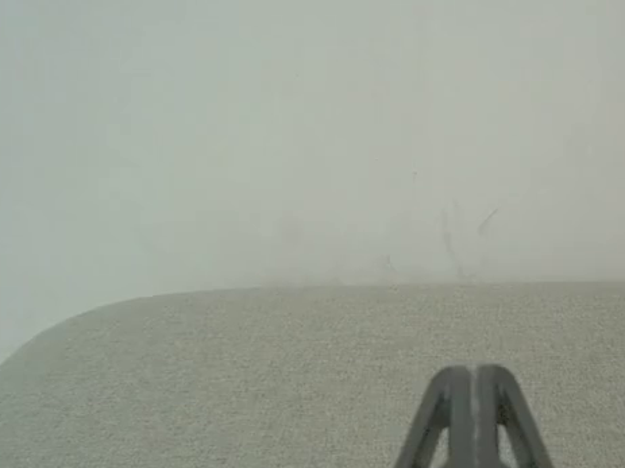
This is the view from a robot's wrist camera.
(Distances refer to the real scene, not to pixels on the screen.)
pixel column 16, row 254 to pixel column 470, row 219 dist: 0.438 m.
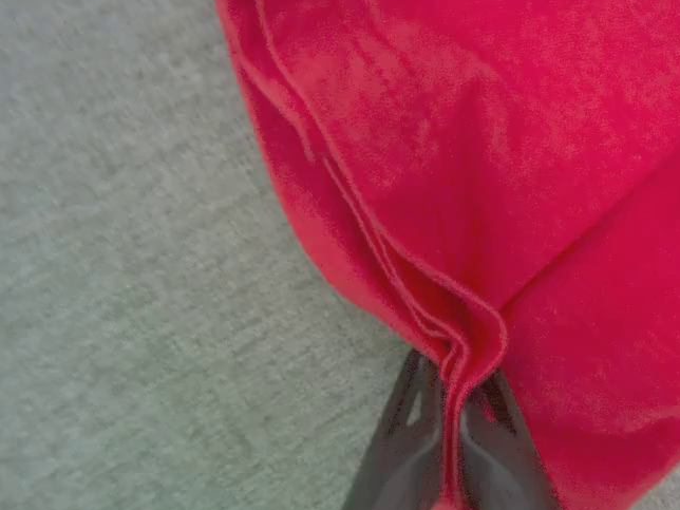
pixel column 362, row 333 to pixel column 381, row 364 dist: 0.008 m.
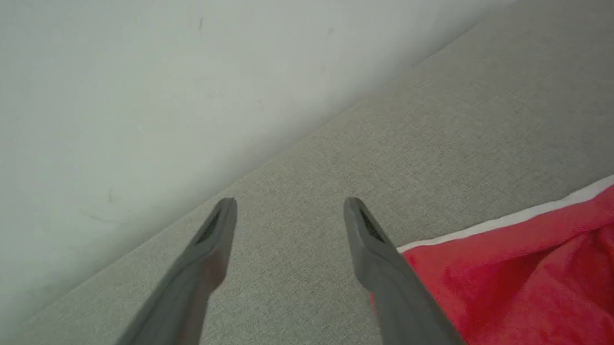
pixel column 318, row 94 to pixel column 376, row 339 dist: 0.307 m.
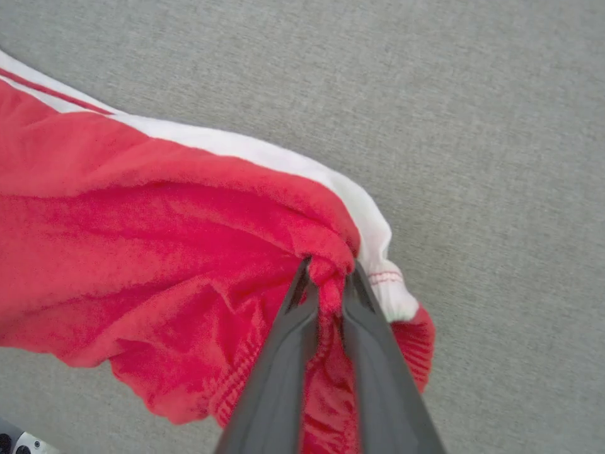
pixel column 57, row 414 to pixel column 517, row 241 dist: 0.272 m.
